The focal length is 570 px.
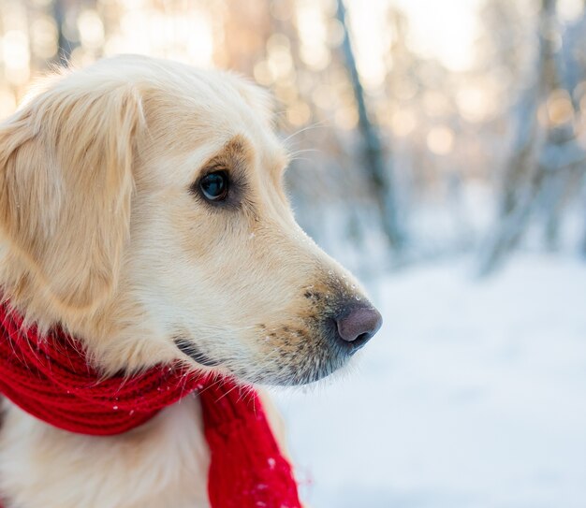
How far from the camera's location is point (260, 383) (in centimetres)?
176

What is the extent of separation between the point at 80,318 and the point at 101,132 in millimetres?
571

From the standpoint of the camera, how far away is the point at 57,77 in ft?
6.95

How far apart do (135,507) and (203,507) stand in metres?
0.22

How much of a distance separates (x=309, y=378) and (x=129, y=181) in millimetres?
799

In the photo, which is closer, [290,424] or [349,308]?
[349,308]

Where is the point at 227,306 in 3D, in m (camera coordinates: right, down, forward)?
(-0.20, 0.16, 1.75)

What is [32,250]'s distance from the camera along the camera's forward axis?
1726 mm

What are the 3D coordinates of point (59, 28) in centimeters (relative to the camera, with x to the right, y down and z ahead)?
(-370, -357, 909)

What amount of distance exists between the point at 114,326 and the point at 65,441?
16.8 inches

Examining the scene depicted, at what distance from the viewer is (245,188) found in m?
1.91

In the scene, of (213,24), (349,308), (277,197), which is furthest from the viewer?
(213,24)

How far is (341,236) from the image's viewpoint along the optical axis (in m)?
21.0

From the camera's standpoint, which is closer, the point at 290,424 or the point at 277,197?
the point at 277,197

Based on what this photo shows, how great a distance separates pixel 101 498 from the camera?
1826 mm

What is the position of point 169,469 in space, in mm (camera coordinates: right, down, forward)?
(-403, 704, 1878)

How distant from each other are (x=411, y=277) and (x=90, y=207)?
804 cm

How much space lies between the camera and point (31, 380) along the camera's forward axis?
1760mm

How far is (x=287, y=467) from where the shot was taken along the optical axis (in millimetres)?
1914

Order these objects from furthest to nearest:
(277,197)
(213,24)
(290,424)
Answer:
(213,24) → (290,424) → (277,197)

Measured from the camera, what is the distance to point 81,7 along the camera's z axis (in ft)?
34.4

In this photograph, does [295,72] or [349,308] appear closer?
[349,308]

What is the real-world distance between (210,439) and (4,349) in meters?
0.72
